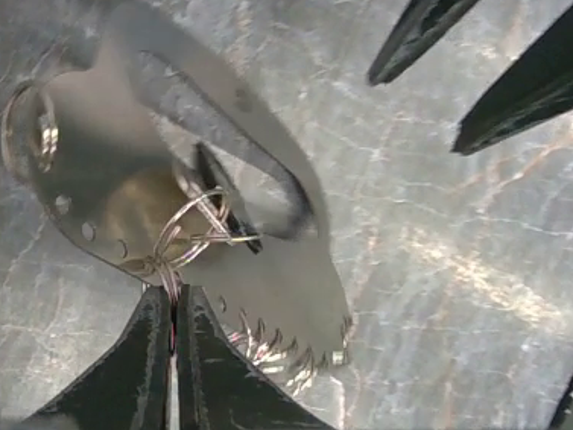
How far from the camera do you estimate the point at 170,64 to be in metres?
0.214

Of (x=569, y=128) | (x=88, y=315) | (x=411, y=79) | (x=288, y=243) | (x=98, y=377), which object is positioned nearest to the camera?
(x=98, y=377)

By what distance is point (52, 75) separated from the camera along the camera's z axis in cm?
19.6

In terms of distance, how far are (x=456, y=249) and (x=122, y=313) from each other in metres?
0.146

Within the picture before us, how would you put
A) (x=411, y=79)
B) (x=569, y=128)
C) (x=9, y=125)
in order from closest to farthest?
1. (x=9, y=125)
2. (x=411, y=79)
3. (x=569, y=128)

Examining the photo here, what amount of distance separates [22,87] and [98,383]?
13.2 centimetres

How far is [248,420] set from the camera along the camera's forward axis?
0.258 feet

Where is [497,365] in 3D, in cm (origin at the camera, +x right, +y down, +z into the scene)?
(9.3, 6.8, 31.3)

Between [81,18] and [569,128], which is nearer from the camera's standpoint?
[81,18]

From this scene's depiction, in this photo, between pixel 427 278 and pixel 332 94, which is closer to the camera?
pixel 332 94

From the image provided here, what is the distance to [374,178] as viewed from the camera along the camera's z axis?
263 millimetres

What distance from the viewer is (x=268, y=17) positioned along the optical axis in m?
0.231

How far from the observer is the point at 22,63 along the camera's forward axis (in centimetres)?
19.1

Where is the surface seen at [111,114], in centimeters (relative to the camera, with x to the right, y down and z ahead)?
(-5.6, -3.2, 20.4)

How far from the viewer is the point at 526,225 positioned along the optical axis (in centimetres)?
30.8

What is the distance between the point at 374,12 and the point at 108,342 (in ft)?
0.507

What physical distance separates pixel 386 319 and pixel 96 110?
146 millimetres

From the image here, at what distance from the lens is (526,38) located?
293mm

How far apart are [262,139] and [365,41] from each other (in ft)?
0.184

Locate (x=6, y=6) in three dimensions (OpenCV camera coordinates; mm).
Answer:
(-84, -63, 186)

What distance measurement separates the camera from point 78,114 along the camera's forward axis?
0.198m

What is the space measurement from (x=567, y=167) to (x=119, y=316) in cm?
21.3

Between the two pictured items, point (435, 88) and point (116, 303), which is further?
point (435, 88)
